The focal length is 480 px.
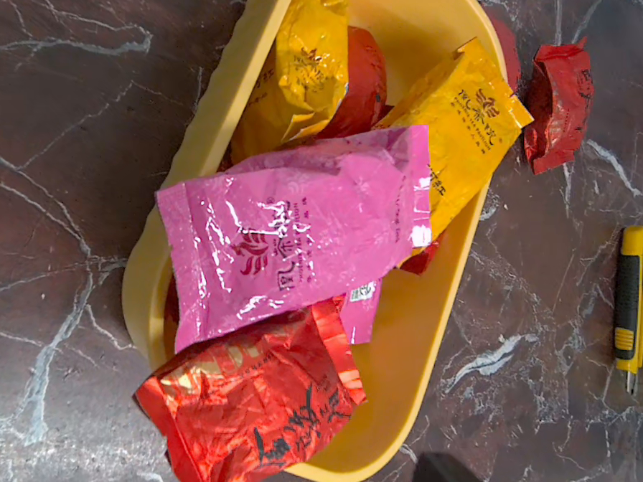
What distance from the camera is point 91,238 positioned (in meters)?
0.210

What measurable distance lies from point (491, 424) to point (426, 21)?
0.309 metres

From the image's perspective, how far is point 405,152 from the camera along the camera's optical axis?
0.718 ft

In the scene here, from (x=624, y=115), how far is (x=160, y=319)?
574 millimetres

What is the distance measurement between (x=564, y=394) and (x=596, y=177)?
19.6 cm

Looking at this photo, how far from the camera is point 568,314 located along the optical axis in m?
0.534

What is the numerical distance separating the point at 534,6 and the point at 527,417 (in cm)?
33.1

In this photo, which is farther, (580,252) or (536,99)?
(580,252)

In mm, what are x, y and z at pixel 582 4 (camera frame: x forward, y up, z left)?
(523, 210, -231)

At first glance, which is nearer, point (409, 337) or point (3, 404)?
point (3, 404)

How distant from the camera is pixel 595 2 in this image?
541mm

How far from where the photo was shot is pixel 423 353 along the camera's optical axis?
0.280 meters

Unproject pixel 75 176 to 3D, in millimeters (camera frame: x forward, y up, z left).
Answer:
(202, 27, 113)

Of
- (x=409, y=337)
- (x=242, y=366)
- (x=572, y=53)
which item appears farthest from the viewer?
(x=572, y=53)

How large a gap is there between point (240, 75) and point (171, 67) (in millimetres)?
63

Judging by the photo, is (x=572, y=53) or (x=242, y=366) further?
(x=572, y=53)

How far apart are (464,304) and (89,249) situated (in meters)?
0.301

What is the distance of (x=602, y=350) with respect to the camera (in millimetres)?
586

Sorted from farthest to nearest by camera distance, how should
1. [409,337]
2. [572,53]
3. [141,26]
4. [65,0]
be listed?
[572,53] → [409,337] → [141,26] → [65,0]

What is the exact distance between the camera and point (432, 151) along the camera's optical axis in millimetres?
249

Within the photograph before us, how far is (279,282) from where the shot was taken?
0.173m

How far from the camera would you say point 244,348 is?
17.1cm

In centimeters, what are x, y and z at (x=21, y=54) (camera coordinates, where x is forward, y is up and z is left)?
(18.0, 7.6, 13.0)
